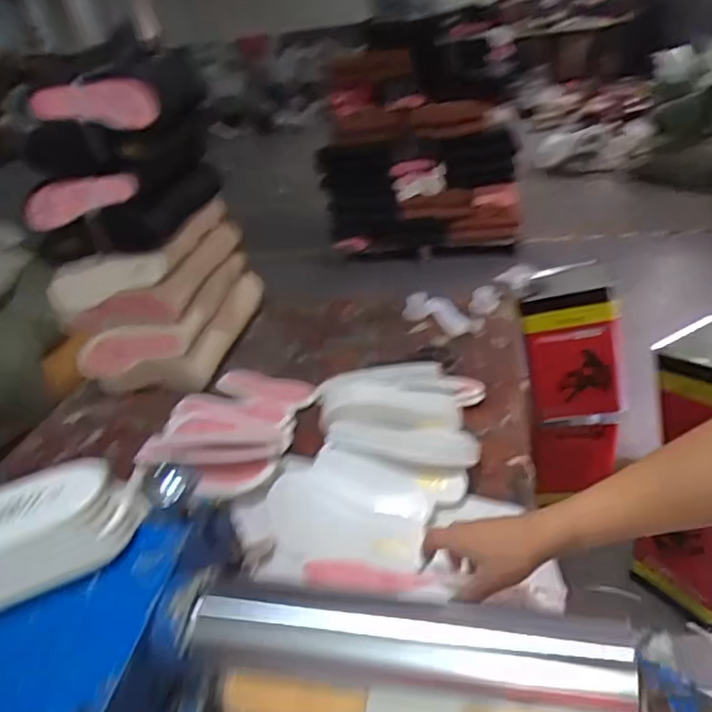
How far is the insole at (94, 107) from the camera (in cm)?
88.4
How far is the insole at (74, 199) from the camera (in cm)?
95.5
